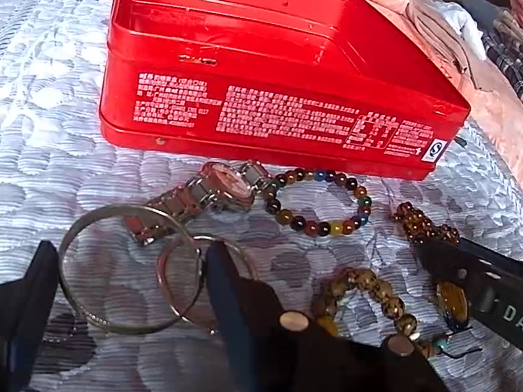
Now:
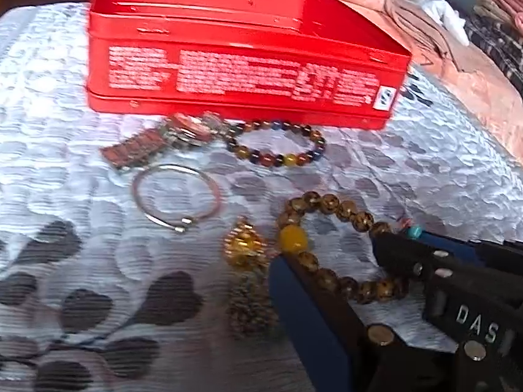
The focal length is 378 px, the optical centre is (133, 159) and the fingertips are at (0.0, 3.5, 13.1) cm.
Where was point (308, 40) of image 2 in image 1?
[369, 84]
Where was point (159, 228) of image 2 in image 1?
[191, 329]
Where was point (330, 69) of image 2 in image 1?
[389, 118]
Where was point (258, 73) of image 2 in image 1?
[311, 117]
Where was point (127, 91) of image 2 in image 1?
[153, 126]
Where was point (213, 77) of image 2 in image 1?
[259, 118]
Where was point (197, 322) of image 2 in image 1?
out of view
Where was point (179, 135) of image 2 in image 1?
[216, 199]
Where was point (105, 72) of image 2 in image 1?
[129, 102]
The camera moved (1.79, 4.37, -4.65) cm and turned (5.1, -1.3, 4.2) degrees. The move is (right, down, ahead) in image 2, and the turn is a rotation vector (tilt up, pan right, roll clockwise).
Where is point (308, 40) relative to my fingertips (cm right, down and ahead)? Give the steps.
Match in image 1: (369, 84)
Lens distortion: too large to triangulate
Estimated depth ≈ 21.6 cm
Right of the camera ≈ 11.3 cm
Down from the camera ≈ -7.7 cm
Offset = (right, down, depth) - fingertips = (11.3, -7.7, 21.6) - (0.0, 3.5, 13.1) = (11.3, -11.2, 8.5) cm
Between the fingers? no
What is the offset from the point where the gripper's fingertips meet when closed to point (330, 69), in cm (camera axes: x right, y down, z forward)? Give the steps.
Match in image 1: (389, 118)
Lens distortion: too large to triangulate
Estimated depth ≈ 22.9 cm
Right of the camera ≈ 13.5 cm
Down from the camera ≈ -6.2 cm
Offset = (right, down, depth) - fingertips = (13.5, -6.2, 22.9) - (0.0, 3.5, 13.1) = (13.5, -9.7, 9.8) cm
Between the fingers? no
